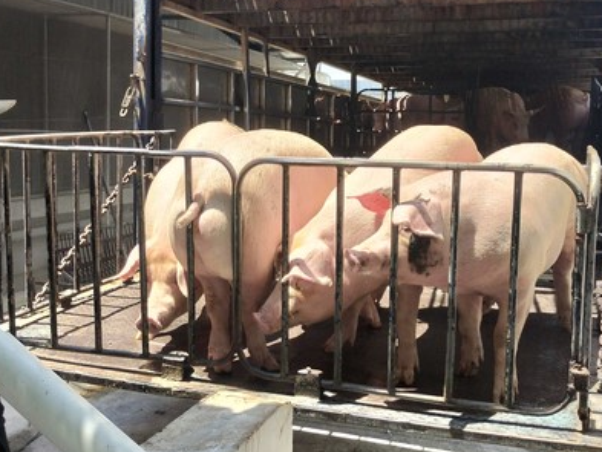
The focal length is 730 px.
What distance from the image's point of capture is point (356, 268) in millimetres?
3607

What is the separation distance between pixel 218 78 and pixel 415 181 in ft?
16.3

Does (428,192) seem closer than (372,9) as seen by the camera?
Yes

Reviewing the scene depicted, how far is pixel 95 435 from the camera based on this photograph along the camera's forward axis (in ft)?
5.11

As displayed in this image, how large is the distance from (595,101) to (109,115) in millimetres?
8832

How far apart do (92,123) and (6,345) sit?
13.3 meters

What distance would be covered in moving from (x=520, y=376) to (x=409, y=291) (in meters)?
0.77

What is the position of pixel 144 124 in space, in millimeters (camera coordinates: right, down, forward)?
(-1282, -832, 5982)

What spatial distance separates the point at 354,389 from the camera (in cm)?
343

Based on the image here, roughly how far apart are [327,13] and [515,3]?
1.56 meters

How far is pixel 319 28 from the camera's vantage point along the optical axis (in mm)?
6872

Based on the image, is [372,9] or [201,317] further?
[372,9]

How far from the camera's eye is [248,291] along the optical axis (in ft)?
12.9

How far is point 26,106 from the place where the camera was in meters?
12.5

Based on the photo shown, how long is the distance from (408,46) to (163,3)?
3.15 meters

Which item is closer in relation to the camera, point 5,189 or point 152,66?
point 5,189

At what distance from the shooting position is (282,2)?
228 inches

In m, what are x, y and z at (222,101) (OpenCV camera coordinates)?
(-0.83, -1.32, 7.72)

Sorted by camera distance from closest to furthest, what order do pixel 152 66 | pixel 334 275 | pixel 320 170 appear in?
1. pixel 334 275
2. pixel 320 170
3. pixel 152 66

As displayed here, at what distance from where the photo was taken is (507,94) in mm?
9118

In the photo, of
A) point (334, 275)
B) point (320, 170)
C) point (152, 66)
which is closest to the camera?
point (334, 275)

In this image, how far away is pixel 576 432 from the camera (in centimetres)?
305

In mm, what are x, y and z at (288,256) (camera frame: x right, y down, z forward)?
(-60, 149, 3609)
